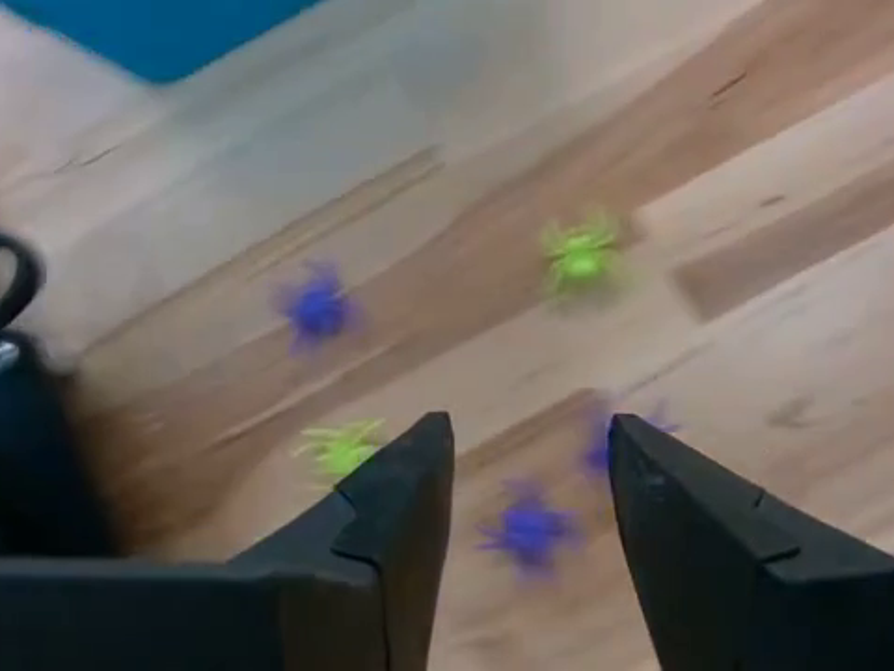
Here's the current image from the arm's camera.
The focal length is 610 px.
- If someone pokes the left side of the small purple spider seen at (315, 306) from the camera's perspective, does it slide farther or closer with respect to the spiky yellow-green plastic spider seen at (580, 248)?
A. farther
B. closer
- B. closer
- To set a cup at the far right of the pair in the image, next to which object should it go, the spiky yellow-green plastic spider seen at (580, 248) or the small purple spider seen at (315, 306)?
A. the small purple spider
B. the spiky yellow-green plastic spider
- B. the spiky yellow-green plastic spider
